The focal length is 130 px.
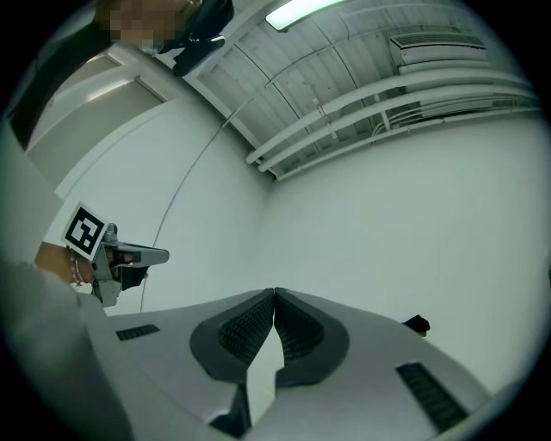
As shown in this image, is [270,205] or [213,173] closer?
[213,173]

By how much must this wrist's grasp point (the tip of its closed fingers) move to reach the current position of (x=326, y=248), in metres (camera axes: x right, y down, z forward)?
(0.344, 0.122, 0.700)

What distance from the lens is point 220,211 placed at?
3.608 ft

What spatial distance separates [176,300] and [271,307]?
943 millimetres

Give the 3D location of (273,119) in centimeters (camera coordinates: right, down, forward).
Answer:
(-2.2, -126.3, 135.7)

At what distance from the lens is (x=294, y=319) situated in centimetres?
7.4

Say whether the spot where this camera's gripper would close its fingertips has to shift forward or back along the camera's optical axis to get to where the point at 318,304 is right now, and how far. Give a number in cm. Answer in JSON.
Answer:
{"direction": "back", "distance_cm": 3.2}

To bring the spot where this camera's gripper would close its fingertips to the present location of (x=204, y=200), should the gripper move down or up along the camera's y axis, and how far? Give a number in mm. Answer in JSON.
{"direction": "up", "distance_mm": 231}

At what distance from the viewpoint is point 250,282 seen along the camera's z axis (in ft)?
3.401

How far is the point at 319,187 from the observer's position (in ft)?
3.922

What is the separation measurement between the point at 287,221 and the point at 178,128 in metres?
1.340

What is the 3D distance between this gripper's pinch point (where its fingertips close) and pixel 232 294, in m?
1.102

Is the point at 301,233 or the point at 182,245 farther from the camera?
the point at 301,233

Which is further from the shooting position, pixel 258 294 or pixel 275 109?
pixel 275 109

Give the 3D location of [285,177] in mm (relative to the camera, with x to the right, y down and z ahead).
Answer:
(142, -607, 1739)

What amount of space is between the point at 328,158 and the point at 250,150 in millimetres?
1026

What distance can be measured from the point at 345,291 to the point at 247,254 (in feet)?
2.982

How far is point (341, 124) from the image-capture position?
3.113 ft

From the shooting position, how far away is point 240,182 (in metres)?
1.367

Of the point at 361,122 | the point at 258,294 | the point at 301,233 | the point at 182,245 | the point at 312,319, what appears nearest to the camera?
the point at 312,319

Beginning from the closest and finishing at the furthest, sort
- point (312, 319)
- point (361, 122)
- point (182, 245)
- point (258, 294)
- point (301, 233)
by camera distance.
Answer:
point (312, 319) < point (258, 294) < point (182, 245) < point (301, 233) < point (361, 122)

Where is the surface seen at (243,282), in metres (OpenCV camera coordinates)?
(-0.289, 0.547, 1.096)

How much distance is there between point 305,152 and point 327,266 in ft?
5.158

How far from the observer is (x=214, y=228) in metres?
1.015

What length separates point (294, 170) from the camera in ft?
4.915

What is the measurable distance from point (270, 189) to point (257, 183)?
0.838 feet

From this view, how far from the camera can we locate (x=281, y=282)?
2.844 feet
